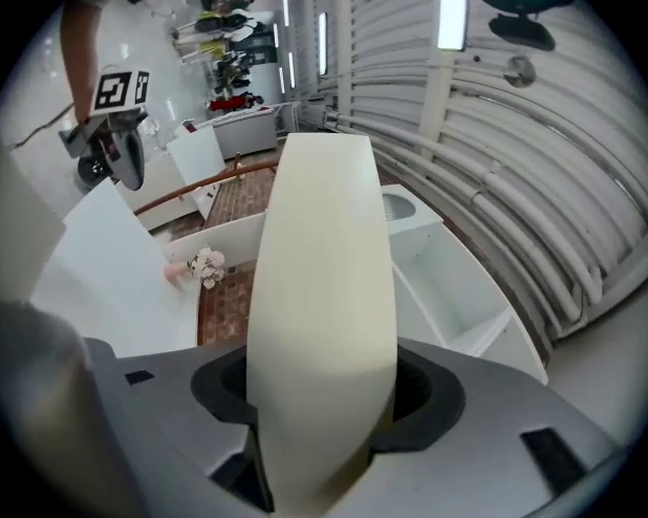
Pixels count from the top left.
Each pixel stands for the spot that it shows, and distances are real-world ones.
* **line length pixel (352, 341) to pixel (180, 263):** 0.764 meters.
* **the slab seen at (324, 287) distance from viewpoint:** 0.080 meters.
* **sensor-to-pixel (195, 249) distance:** 0.577 meters.
